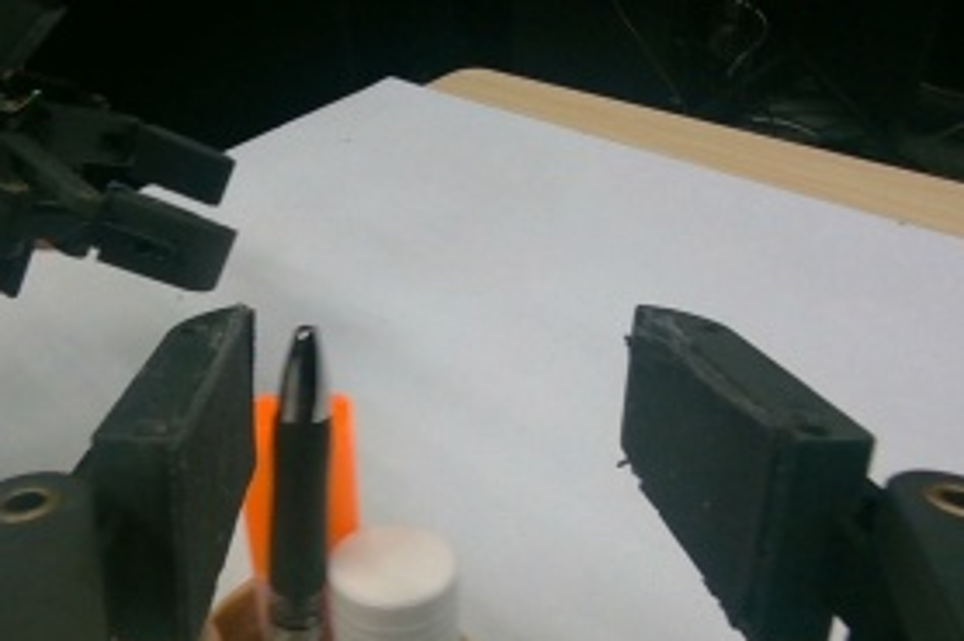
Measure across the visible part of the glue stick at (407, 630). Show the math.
Real span ≈ 2.5 cm
Edges: (334, 630), (459, 630)
Span in the image = 459 - 334 = 125 px
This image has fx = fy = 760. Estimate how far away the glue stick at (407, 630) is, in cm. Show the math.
Depth = focal length × real span / span in the image = 760 × 2.5 / 125 = 15.2 cm
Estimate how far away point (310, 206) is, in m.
0.482
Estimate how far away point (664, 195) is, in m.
0.435
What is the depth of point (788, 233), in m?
0.388
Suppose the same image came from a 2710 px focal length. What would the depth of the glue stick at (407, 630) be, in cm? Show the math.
Depth = focal length × real span / span in the image = 2710 × 2.5 / 125 = 54.2 cm
